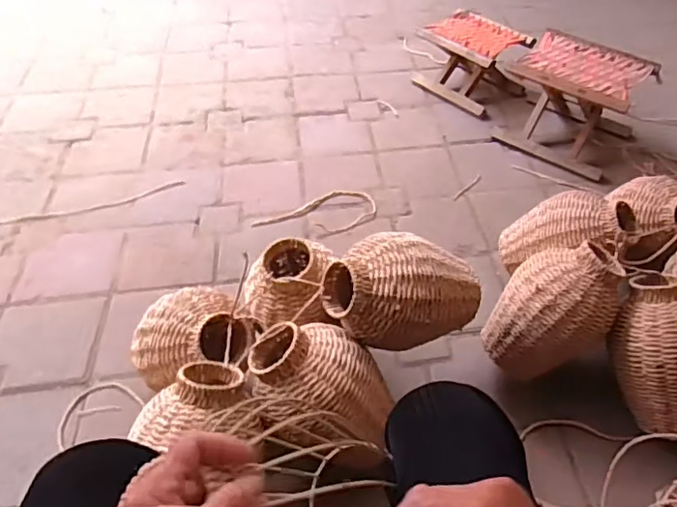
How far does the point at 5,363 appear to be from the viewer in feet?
3.525

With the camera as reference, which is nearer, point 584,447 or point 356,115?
point 584,447

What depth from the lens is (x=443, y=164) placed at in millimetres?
1481

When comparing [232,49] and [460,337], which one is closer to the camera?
[460,337]

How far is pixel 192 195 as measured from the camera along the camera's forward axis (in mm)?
1408

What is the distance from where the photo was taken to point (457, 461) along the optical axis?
442 millimetres

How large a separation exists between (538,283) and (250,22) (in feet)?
5.474

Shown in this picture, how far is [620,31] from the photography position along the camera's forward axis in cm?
213.1

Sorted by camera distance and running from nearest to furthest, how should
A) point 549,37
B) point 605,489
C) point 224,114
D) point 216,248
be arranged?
point 605,489 → point 216,248 → point 549,37 → point 224,114

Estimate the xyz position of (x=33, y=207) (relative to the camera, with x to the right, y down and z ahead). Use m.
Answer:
(-0.730, -0.113, 1.396)

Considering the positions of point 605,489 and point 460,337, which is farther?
point 460,337

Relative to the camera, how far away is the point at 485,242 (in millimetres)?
1259

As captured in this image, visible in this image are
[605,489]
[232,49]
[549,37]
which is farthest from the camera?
[232,49]

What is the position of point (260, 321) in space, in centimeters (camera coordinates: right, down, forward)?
(-12.2, 10.7, 89.3)

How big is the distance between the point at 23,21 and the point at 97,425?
178.8 centimetres

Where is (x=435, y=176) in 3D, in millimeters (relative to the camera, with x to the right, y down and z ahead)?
(260, -205, 1440)

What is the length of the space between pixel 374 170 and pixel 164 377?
0.820 m

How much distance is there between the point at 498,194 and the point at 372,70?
71.8 centimetres

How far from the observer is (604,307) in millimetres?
857

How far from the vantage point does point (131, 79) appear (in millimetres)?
1832

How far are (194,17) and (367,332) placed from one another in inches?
68.61

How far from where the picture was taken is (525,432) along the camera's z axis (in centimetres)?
93.1

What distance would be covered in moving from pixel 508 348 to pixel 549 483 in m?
0.223
